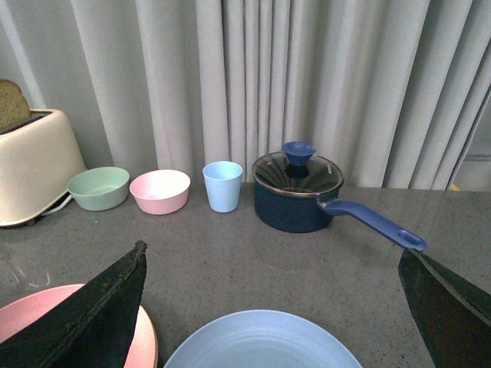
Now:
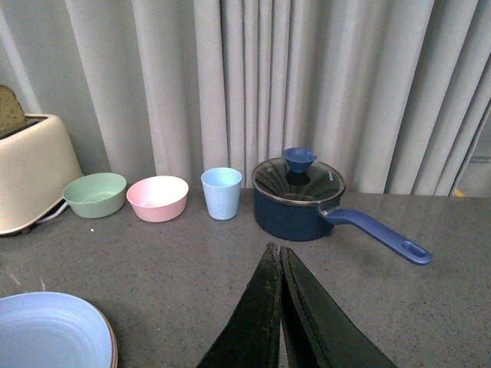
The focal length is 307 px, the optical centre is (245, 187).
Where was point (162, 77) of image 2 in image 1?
[164, 73]
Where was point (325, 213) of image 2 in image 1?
[324, 205]
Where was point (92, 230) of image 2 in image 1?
[96, 222]
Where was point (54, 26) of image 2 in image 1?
[58, 22]
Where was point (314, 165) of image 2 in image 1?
[313, 159]
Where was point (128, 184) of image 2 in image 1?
[131, 177]
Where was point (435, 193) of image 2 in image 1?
[432, 187]
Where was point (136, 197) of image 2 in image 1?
[138, 190]
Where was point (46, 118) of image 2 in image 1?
[50, 113]
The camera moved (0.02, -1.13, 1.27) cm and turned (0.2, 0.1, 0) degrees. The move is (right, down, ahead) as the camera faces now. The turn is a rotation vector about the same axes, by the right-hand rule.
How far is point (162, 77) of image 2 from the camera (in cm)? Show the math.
Same point in image 1: (164, 73)
Lens distortion: small
Corrected for the turn = (164, 73) rotated by (-0.2, -0.1, 0) degrees = (164, 74)
Shift in y = 74 - 77 = -3 px, too small to triangulate
Depth by eye ≈ 57.1 cm
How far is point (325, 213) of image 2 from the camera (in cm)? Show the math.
Same point in image 1: (324, 205)
Lens distortion: small
Corrected for the turn = (324, 205) rotated by (-0.2, -0.1, 0) degrees = (323, 206)
Shift in y = 206 - 213 = -7 px, too small to triangulate
Depth by eye ≈ 50.1 cm
